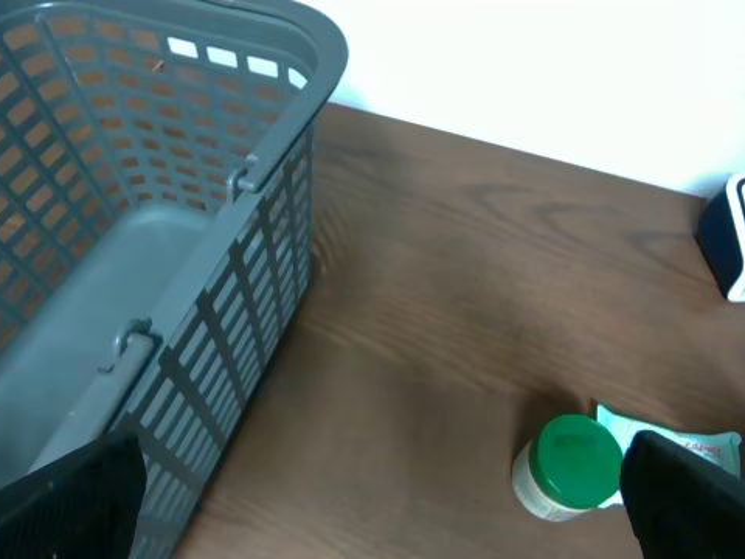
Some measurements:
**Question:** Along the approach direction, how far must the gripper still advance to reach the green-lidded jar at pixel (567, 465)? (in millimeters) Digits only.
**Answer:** 205

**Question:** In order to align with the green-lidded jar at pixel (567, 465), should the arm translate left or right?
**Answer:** right

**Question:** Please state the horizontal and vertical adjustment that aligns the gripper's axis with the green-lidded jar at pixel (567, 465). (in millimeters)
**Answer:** right by 140 / down by 216

